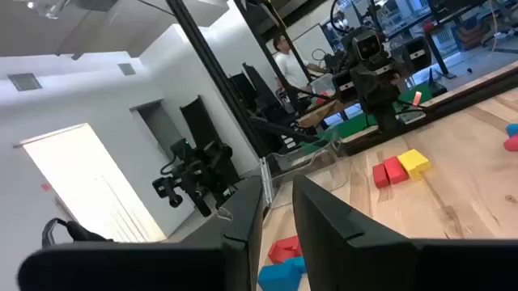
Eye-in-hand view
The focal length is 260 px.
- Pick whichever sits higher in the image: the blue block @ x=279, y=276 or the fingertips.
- the fingertips
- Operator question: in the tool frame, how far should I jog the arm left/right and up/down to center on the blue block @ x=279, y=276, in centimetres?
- right: 2.1 centimetres, down: 26.8 centimetres
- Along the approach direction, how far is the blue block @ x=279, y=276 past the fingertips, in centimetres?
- 20.1 centimetres
